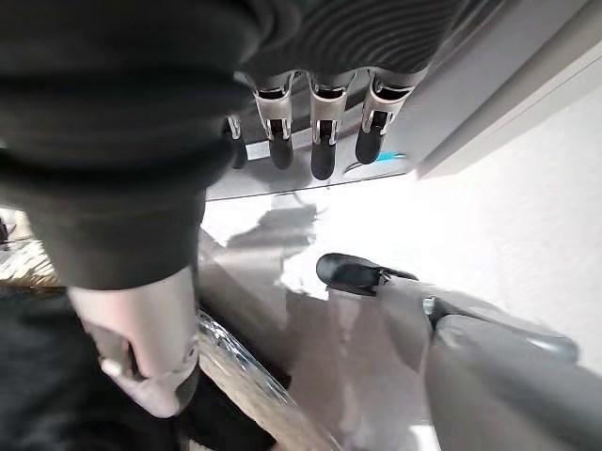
**Question:** Quick one: depth of the point at 529,167?
**Answer:** Close to 559 mm.

**Question:** Quick one: depth of the point at 499,324?
**Answer:** Close to 219 mm.

**Question:** Quick one: depth of the point at 84,94?
**Answer:** Close to 43 mm.

**Question:** Quick one: depth of the point at 388,79?
**Answer:** Close to 94 mm.

